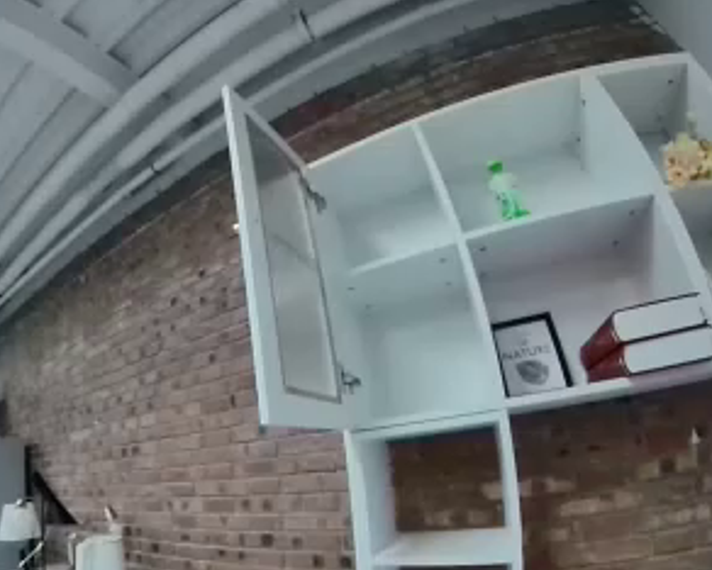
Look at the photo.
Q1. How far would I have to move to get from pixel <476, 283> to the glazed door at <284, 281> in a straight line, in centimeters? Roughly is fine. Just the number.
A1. 35

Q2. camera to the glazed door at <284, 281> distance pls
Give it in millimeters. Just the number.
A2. 611

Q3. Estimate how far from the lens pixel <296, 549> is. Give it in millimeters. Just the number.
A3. 885

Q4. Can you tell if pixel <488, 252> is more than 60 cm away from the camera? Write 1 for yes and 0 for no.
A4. 1

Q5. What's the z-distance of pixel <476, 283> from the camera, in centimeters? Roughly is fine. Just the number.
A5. 71

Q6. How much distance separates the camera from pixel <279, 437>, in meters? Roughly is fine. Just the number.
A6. 1.04

